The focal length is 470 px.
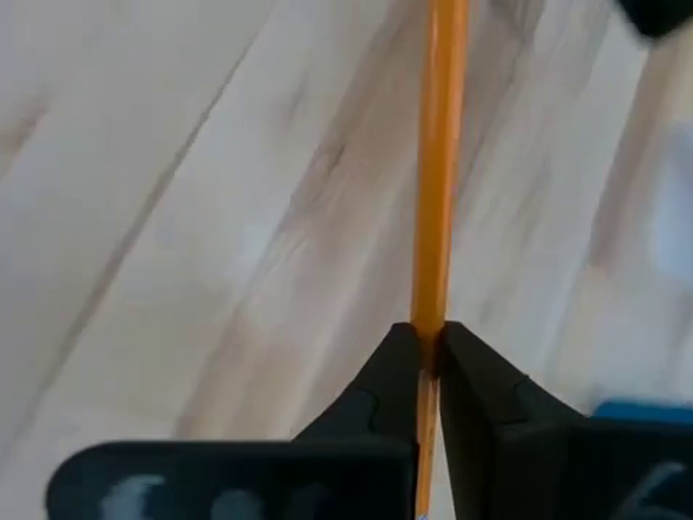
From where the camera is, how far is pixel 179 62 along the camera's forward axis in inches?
7.08

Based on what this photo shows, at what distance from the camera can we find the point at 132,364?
171 mm

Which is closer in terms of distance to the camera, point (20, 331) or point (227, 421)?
point (20, 331)

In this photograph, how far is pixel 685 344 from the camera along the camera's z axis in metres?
0.331

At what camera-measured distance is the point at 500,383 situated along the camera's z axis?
7.1cm

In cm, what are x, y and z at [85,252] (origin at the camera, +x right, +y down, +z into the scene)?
(-9.0, -0.3, 16.6)

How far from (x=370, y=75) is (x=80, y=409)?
17.9 cm

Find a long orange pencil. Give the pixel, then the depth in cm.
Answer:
(439, 174), 8.7 cm

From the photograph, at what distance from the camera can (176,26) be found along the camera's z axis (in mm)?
179

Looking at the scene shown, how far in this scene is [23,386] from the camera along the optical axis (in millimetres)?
157

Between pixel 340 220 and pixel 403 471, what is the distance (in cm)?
17.8

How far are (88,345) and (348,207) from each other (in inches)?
4.52

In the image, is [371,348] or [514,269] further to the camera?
[514,269]

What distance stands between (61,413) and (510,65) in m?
0.264

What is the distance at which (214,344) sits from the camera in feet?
0.606

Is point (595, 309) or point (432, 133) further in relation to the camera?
point (595, 309)

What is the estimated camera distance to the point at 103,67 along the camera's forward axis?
0.168m

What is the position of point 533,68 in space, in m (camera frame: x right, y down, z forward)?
(0.107, -0.110, 0.263)
